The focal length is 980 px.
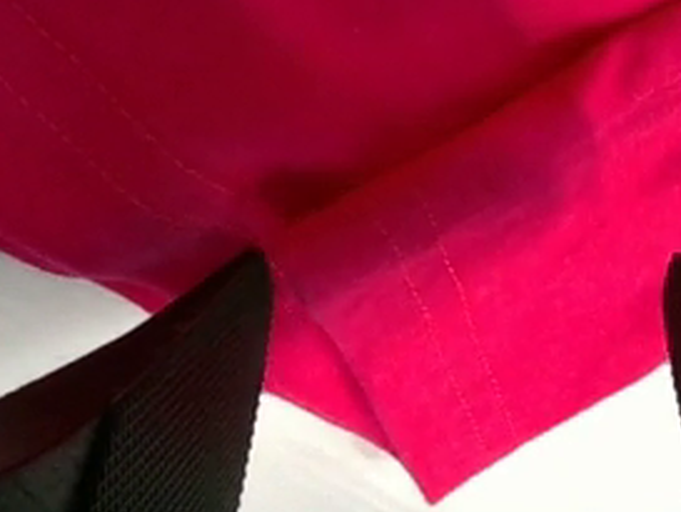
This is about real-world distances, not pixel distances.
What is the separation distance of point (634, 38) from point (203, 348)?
0.239 feet

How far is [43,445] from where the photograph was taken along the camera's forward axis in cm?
8.4

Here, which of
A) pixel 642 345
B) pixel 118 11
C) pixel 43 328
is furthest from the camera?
pixel 642 345

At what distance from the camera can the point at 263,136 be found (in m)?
0.133

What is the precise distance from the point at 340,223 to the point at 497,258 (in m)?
0.029

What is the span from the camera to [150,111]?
12.5cm

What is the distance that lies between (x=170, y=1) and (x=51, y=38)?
14 mm

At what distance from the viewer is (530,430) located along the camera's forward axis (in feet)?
0.661

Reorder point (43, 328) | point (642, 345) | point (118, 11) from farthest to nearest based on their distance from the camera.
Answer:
1. point (642, 345)
2. point (43, 328)
3. point (118, 11)

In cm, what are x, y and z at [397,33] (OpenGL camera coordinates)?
(0.8, 2.9, -12.6)

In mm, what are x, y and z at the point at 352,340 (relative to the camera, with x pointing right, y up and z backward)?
(3, -14, -167)

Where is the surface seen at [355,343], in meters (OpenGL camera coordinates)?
(0.003, -0.014, -0.167)

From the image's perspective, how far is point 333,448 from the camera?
7.96 inches

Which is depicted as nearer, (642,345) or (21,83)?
(21,83)

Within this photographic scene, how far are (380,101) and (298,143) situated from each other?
13 millimetres

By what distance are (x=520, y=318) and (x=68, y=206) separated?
82mm

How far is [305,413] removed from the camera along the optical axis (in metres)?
0.190

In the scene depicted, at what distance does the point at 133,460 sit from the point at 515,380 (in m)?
0.106

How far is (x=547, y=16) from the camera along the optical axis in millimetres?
131

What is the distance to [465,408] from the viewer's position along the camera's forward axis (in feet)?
0.626

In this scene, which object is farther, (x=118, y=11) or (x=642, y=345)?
(x=642, y=345)

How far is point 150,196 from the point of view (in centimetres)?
13.5

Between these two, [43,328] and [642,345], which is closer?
[43,328]
